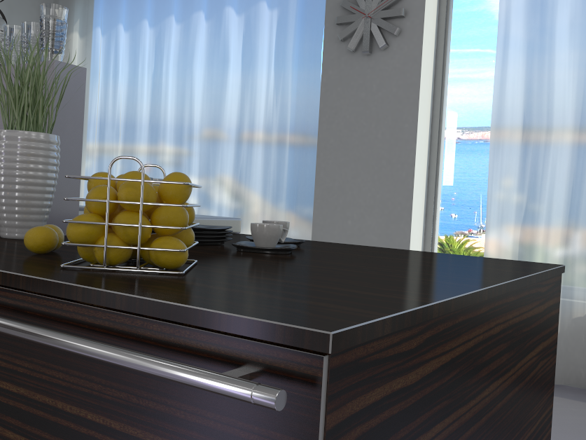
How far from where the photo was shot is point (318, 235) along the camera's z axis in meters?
4.45

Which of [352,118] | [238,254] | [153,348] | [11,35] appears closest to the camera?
[153,348]

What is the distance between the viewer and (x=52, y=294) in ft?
2.64

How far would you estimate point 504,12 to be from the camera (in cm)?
387

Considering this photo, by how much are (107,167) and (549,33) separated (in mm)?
3902

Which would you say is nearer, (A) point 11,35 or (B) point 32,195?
(B) point 32,195

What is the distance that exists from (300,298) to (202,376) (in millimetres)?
207

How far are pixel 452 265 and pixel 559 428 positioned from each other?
1.97m

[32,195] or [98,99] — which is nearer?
[32,195]

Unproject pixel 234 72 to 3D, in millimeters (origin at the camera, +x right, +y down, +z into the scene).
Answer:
(-473, -1184, 4968)

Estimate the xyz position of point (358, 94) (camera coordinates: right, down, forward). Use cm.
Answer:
(45, -87, 429)

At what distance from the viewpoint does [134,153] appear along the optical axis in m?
5.61

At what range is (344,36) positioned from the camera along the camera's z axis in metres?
4.29

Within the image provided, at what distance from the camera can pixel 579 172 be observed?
3605 mm

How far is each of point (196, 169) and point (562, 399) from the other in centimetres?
317

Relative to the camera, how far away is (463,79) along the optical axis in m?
4.18

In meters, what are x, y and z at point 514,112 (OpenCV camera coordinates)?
(1.35, -0.65, 3.80)

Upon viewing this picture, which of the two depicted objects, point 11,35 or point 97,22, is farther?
point 97,22

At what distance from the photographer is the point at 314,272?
1.09 metres

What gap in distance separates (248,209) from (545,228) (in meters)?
2.21

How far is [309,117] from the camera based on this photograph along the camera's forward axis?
457 centimetres

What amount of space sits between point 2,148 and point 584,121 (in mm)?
3238

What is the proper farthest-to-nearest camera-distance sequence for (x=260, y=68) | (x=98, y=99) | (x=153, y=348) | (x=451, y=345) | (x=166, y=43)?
1. (x=98, y=99)
2. (x=166, y=43)
3. (x=260, y=68)
4. (x=451, y=345)
5. (x=153, y=348)
